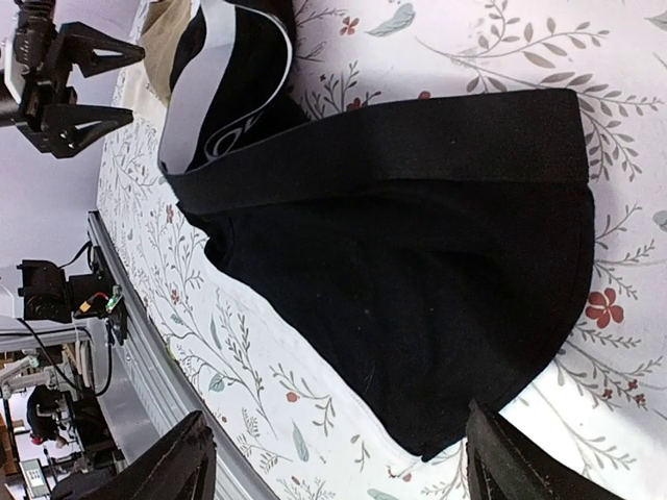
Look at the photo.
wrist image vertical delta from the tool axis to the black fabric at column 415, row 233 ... 0.034 m up
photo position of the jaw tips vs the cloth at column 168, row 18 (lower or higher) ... lower
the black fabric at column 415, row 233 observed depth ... 0.137 m
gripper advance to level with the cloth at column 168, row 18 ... 0.310 m
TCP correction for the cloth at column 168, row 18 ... 0.178 m to the left / 0.183 m up
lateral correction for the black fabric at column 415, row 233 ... right
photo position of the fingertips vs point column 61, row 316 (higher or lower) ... lower
